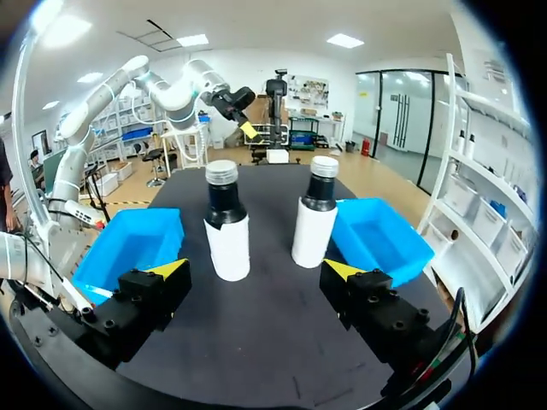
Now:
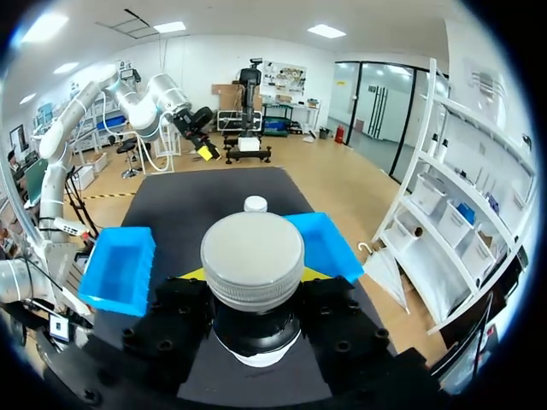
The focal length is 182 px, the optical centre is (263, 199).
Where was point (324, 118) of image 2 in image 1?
[349, 131]
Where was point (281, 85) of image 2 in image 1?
[305, 99]
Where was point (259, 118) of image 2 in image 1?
[286, 132]
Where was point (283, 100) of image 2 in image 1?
[308, 113]
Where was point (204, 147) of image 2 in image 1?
[250, 123]
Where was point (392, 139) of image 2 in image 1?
[417, 150]
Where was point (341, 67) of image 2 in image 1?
[362, 79]
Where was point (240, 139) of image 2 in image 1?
[269, 151]
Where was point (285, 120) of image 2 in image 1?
[311, 133]
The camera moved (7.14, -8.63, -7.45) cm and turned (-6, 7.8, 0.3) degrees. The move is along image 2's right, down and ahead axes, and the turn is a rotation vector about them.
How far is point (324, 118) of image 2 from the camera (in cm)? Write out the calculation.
In image 1: (349, 131)
Lens distortion: too large to triangulate
Estimated depth ≈ 456.9 cm
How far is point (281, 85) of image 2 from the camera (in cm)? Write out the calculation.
In image 1: (305, 99)
Lens distortion: too large to triangulate
Estimated depth ≈ 382.6 cm
